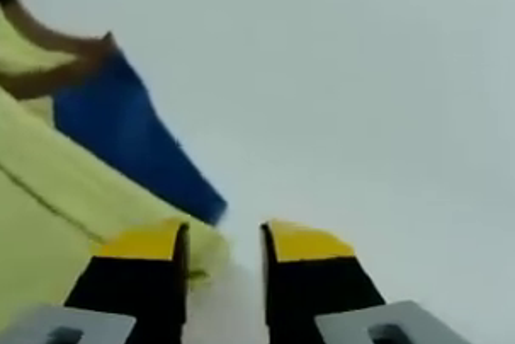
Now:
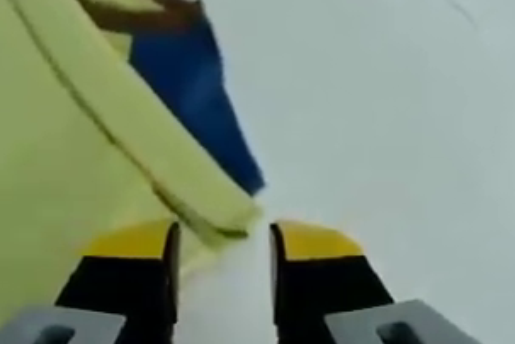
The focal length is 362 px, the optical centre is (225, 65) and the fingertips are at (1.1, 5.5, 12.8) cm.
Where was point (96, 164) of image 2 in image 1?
[44, 238]
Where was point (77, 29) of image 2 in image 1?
out of view
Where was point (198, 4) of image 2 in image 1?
[108, 38]
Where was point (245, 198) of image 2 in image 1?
[203, 229]
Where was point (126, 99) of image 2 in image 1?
[57, 164]
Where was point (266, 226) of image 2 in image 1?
[245, 238]
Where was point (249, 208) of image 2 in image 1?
[211, 237]
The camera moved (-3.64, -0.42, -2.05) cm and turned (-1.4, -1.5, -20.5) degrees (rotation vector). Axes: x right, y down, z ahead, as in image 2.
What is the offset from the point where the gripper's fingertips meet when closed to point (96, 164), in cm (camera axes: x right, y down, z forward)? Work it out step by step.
Same point in image 1: (44, 238)
Lens distortion: too large to triangulate
Depth by eye ≈ 15.5 cm
Right of the camera ≈ -6.0 cm
Down from the camera ≈ 4.6 cm
Offset = (right, down, depth) - fingertips = (-6.0, 4.6, 15.5) - (1.1, 5.5, 12.8) = (-7.1, -0.9, 2.7) cm
Between the fingers? no
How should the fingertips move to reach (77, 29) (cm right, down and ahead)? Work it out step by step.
Same point in image 1: out of view, so can't triangulate
Depth by eye ≈ 20.0 cm
Right of the camera ≈ -8.7 cm
Down from the camera ≈ -2.1 cm
Offset = (right, down, depth) - fingertips = (-8.7, -2.1, 20.0) - (1.1, 5.5, 12.8) = (-9.8, -7.6, 7.2) cm
Between the fingers? no
